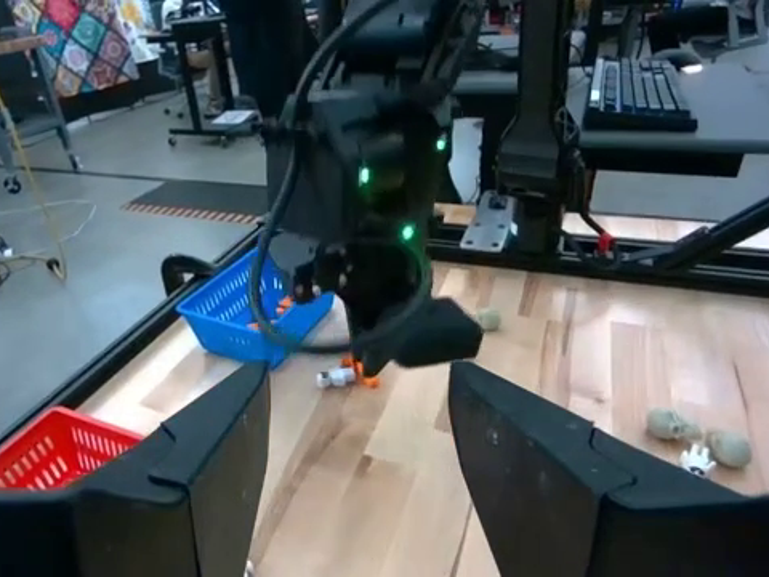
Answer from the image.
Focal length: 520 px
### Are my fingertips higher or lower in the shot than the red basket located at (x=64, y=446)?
higher

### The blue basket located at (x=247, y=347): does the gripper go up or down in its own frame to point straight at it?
down

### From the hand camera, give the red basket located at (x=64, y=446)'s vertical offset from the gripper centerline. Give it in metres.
0.198 down

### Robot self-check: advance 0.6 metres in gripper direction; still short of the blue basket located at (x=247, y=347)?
no

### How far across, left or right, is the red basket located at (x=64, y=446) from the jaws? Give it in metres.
0.208 to the left

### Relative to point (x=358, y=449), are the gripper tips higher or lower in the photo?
higher

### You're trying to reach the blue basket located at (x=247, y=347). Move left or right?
left

